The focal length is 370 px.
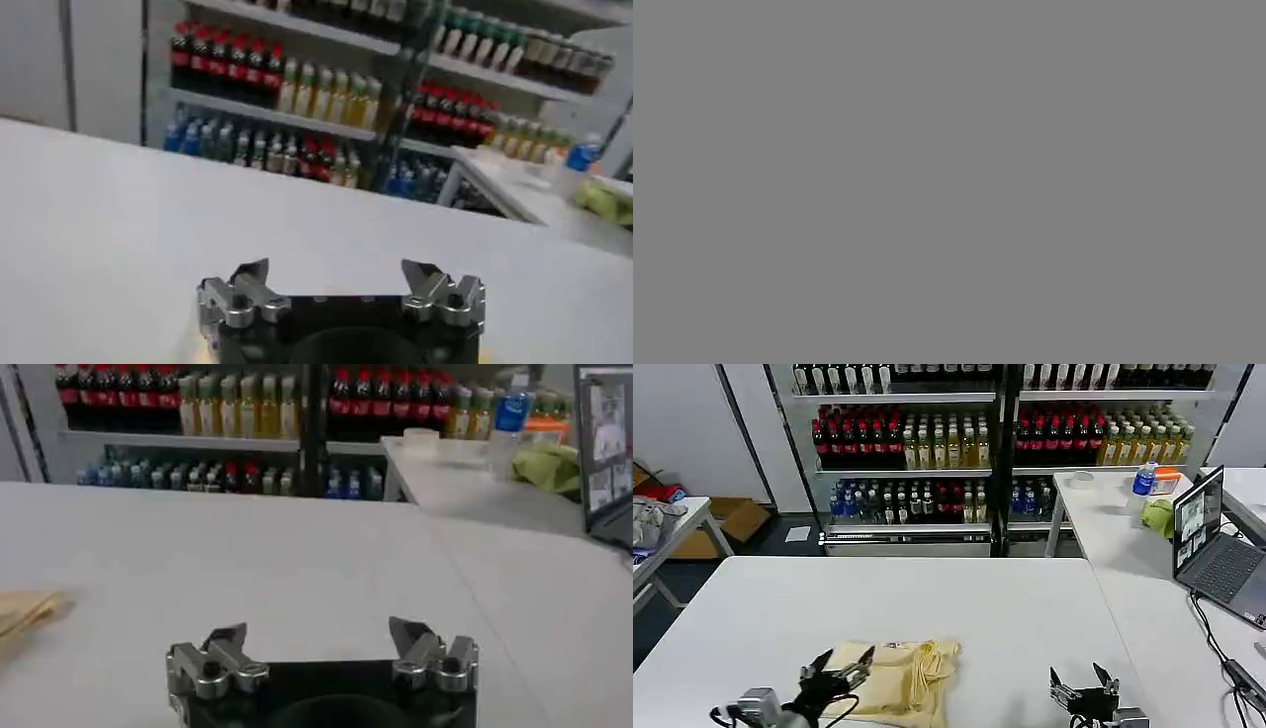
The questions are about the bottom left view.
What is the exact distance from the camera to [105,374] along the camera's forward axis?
1.272 metres

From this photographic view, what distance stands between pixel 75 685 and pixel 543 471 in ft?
2.821

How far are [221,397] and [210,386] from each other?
51 millimetres

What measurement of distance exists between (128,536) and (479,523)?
1.725 feet

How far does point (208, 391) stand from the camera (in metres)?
1.298

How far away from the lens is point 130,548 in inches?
18.03

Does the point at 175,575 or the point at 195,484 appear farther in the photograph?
the point at 195,484

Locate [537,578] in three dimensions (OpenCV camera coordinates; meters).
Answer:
(0.270, 0.040, 0.446)

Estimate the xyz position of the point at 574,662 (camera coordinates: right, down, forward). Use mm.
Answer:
(227, 103, 320)

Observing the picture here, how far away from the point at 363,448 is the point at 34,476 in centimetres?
190.9

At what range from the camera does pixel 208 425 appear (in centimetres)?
133.1

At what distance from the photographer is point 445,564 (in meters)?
0.462

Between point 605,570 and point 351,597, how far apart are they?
346mm

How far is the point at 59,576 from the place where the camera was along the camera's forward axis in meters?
0.395

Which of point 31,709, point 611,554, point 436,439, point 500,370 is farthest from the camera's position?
point 500,370

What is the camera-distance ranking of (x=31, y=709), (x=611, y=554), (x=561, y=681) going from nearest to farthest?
(x=31, y=709) → (x=561, y=681) → (x=611, y=554)

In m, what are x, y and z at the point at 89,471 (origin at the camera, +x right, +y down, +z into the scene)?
(-0.898, -0.293, 1.419)

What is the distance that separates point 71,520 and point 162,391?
94.4 cm

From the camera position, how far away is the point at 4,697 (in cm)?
25.7

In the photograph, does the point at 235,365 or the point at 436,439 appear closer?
the point at 436,439

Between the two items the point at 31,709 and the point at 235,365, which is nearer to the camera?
the point at 31,709

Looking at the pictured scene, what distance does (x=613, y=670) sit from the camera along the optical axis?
1.028 feet

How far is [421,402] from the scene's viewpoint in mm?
1300
